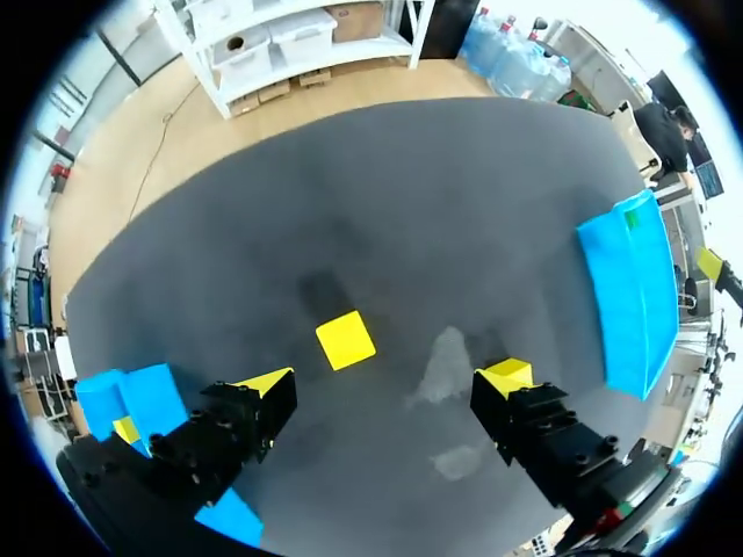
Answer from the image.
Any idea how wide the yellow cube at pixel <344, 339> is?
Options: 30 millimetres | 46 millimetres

30 millimetres

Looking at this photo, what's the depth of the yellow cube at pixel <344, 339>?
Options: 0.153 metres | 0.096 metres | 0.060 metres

0.153 metres

